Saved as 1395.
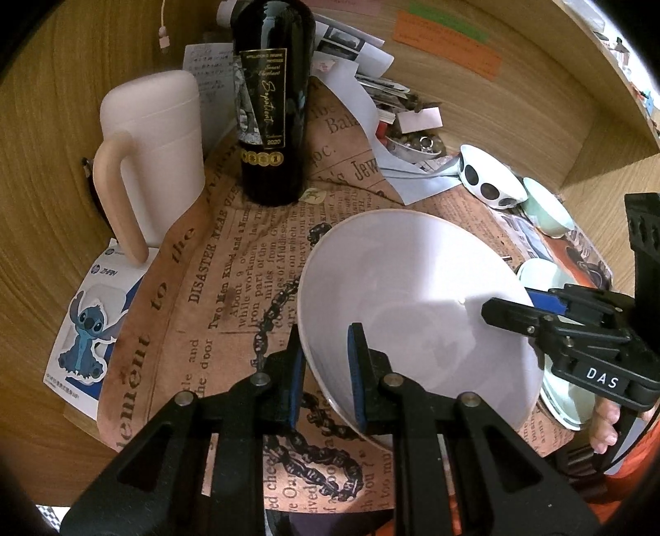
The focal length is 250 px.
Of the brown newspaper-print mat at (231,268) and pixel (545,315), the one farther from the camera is the brown newspaper-print mat at (231,268).
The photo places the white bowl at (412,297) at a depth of 18.0 centimeters.
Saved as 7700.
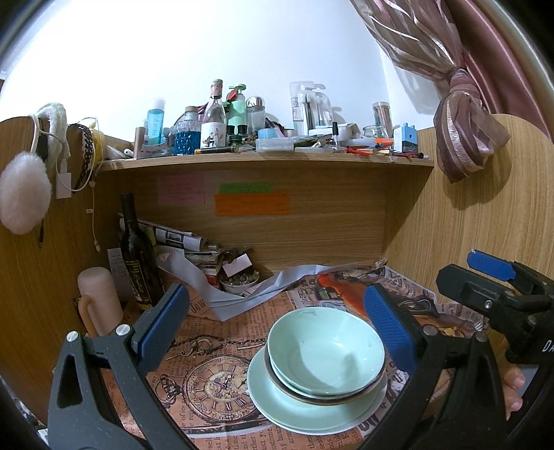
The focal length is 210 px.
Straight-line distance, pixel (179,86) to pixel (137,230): 45.0 centimeters.
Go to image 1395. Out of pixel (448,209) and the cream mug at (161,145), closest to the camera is the cream mug at (161,145).
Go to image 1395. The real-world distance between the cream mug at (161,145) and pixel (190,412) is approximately 16.2 centimeters.
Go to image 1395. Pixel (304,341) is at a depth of 10.0 centimeters.
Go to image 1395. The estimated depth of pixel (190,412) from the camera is 5.9 centimeters.
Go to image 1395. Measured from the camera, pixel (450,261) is 17.6 centimeters away.
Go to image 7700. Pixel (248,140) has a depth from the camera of 40.1 centimeters.
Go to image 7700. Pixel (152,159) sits 33.0 centimeters from the camera.
